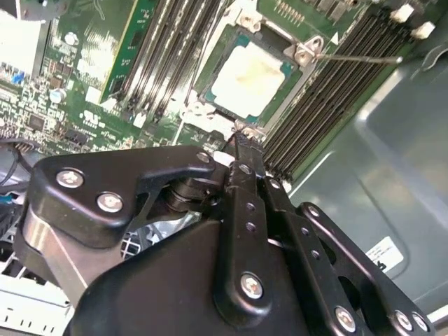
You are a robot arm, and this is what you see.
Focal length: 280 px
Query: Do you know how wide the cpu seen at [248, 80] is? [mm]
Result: About 43 millimetres.
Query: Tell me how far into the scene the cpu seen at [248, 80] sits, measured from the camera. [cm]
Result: About 19.9 centimetres.
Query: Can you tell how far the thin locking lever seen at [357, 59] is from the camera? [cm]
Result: About 19.6 centimetres.
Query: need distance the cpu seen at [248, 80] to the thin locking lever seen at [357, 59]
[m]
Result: About 0.079 metres.
